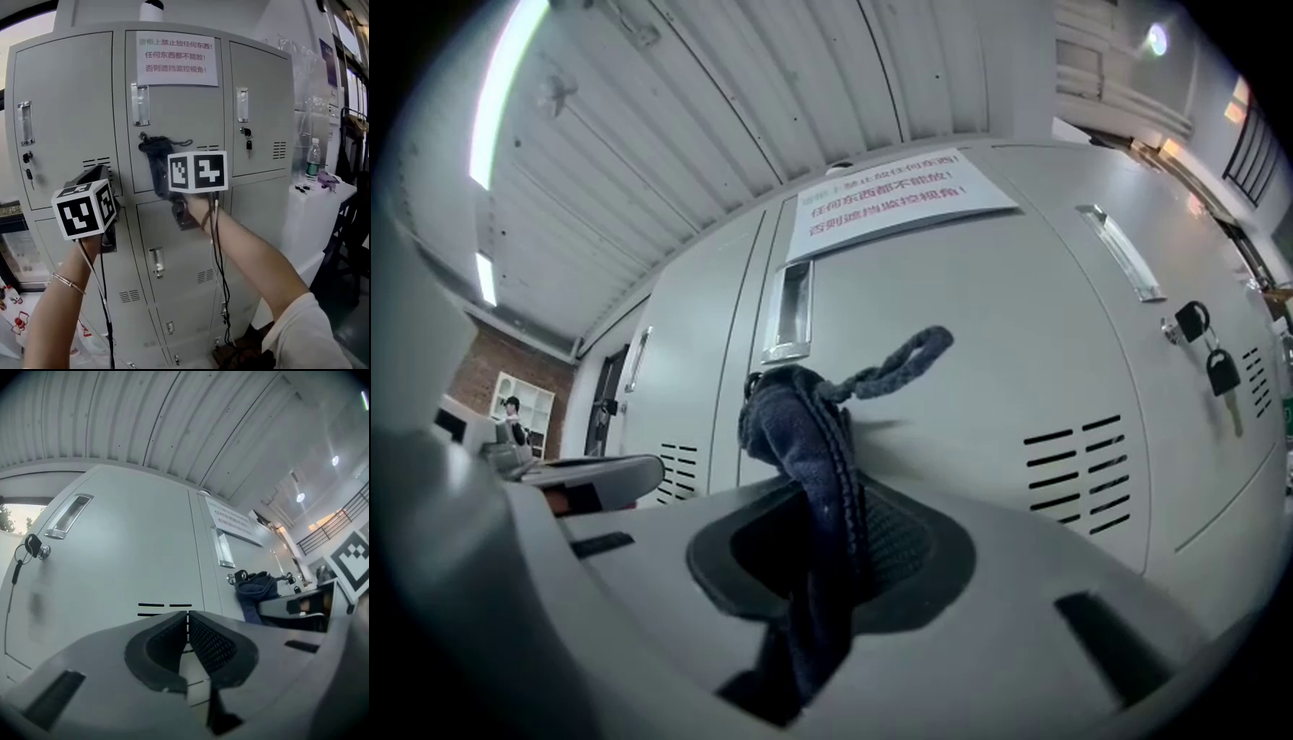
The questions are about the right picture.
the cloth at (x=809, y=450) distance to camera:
87mm
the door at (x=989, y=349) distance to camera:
110mm
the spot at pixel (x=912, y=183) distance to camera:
184mm
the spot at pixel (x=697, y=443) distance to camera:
165mm
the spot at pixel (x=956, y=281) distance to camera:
132mm
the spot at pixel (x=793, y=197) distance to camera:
262mm
